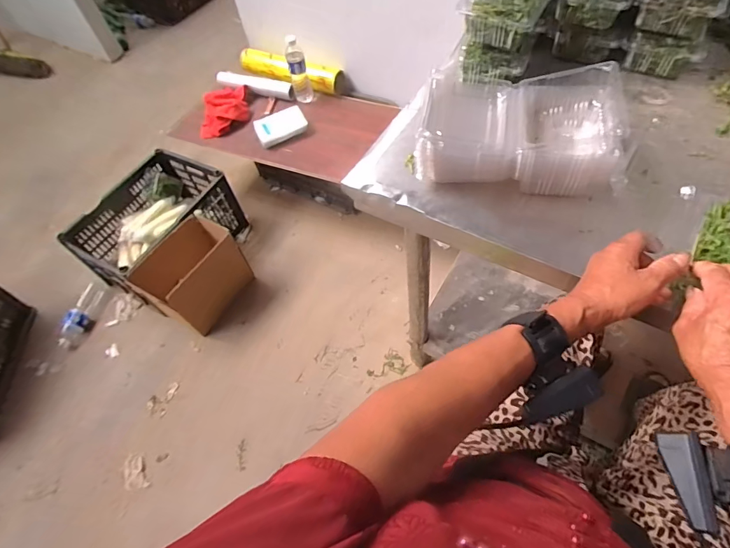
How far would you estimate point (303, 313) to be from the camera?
136.1 centimetres

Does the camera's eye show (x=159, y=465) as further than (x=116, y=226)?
No

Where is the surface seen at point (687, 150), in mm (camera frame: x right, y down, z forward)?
(439, -169, 544)

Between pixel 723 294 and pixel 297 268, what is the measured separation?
127.5 centimetres

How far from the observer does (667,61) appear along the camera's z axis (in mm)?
606

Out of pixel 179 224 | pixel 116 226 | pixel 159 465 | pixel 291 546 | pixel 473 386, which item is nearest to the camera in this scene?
pixel 291 546

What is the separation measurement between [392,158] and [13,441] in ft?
4.652

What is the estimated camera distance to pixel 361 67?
147.3 centimetres

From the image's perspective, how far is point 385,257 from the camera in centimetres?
145.9

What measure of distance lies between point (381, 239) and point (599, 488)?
3.695ft

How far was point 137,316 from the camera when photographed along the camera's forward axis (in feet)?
4.743

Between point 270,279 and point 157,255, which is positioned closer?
point 157,255

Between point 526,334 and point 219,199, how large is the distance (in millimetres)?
1258

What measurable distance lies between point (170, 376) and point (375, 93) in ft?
3.874

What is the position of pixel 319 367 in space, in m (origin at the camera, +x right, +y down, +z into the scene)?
(-0.138, 0.282, 1.278)

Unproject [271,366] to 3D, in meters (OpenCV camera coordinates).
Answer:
(-0.284, 0.278, 1.292)

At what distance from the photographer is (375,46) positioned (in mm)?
1453

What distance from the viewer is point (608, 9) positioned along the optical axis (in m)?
0.586

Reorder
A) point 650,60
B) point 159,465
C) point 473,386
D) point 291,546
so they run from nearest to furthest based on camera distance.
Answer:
point 291,546 < point 473,386 < point 650,60 < point 159,465

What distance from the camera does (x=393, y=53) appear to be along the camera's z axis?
1457mm

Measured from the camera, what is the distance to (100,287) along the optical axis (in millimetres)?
1490

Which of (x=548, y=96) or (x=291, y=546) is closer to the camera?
(x=291, y=546)

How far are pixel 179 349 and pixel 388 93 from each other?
114.7 cm
